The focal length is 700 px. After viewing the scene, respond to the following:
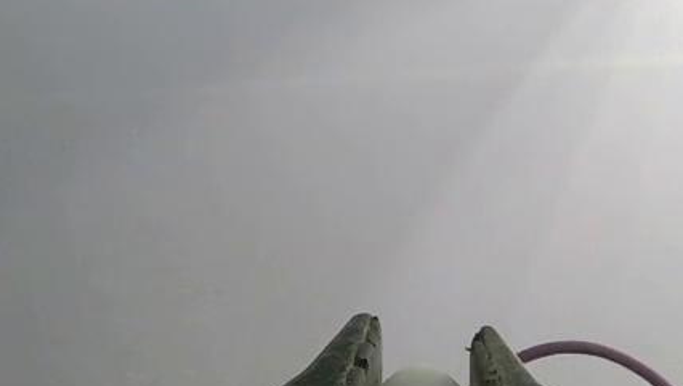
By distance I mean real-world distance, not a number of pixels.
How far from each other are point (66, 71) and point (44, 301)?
26.7cm

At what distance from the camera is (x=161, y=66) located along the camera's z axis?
2.825ft

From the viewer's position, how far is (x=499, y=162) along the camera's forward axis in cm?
82.4

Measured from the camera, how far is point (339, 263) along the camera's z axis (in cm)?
81.9

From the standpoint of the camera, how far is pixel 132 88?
33.74 inches

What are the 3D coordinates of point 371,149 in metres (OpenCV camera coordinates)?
(0.038, -0.050, 0.836)

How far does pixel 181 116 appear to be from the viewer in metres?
0.85

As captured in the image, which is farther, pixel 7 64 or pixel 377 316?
pixel 7 64

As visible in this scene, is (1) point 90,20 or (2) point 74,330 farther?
(1) point 90,20

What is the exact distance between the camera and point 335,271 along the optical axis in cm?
81.8

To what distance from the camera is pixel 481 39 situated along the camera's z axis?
33.40 inches

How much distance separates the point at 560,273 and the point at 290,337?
0.33 m

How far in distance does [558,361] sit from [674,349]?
0.14 m

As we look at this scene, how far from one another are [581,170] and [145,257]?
0.52 m

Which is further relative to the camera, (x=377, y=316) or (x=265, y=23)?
(x=265, y=23)

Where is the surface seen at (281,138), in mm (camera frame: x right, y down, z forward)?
(-67, -63, 844)

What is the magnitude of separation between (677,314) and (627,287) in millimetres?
70

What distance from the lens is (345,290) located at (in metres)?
0.81

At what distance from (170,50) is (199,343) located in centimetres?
34.6

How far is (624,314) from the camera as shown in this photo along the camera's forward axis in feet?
2.59

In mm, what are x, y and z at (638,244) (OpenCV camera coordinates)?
(361, 61, 800)
